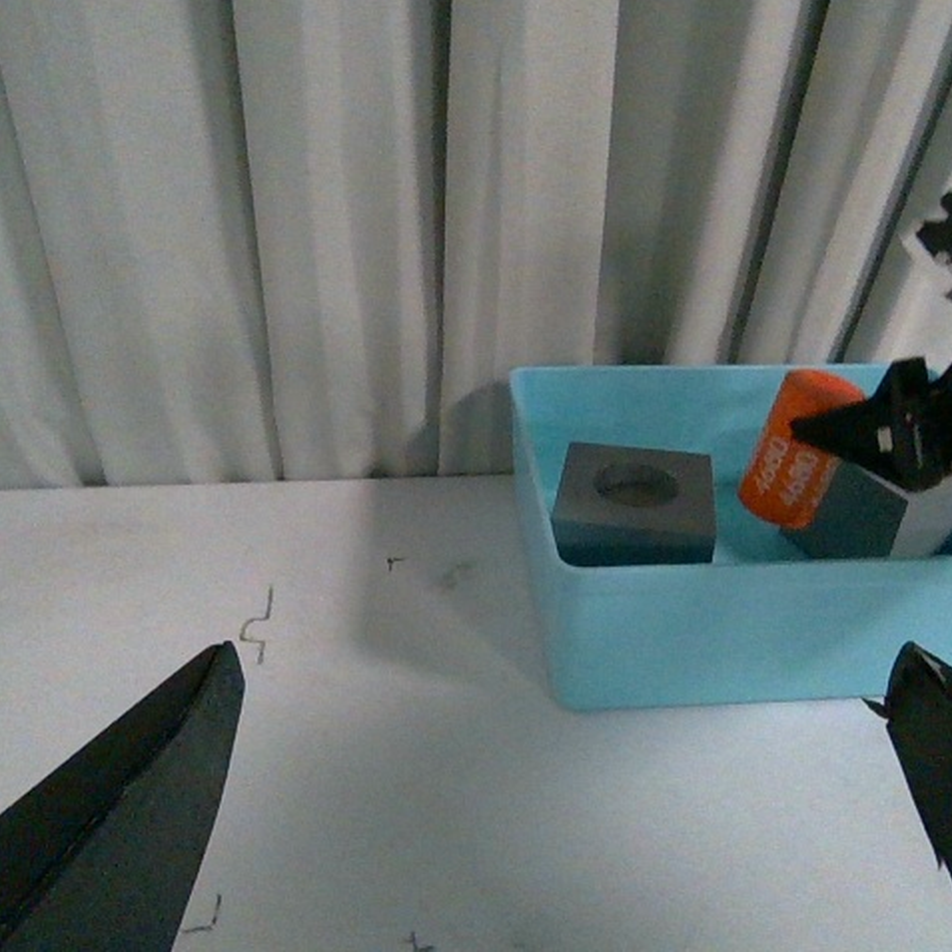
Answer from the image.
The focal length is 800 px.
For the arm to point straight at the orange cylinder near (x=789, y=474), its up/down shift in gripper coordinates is 15.9cm down.
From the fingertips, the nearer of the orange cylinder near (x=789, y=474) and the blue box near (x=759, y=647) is the blue box.
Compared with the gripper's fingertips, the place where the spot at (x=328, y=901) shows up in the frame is lower.
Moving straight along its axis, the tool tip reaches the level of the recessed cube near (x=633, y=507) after 31.0cm.
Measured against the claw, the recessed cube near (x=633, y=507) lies right.
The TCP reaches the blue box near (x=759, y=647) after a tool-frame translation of 13.8cm right, 20.8cm down and 23.6cm forward.
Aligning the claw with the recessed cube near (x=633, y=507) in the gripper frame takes 8.1cm right and 17.0cm down.
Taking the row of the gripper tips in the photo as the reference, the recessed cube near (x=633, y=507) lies above it.
